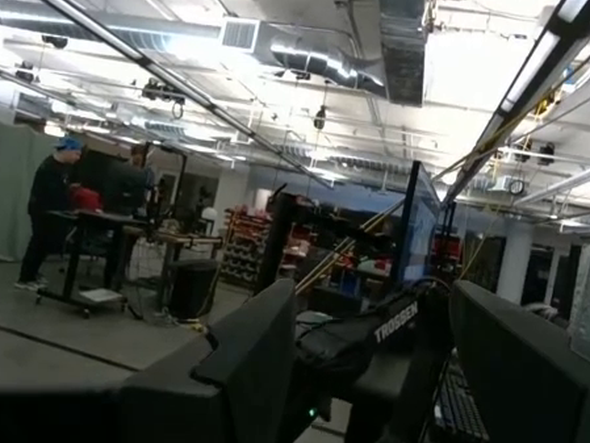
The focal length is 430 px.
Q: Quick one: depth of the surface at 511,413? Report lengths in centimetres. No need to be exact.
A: 7cm.
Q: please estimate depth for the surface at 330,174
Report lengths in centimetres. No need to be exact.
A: 514cm.
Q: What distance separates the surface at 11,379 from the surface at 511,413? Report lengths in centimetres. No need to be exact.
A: 292cm.
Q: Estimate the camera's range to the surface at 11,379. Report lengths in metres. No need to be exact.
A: 2.41m.
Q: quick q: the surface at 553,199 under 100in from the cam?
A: No.
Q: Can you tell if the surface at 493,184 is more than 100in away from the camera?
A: Yes.
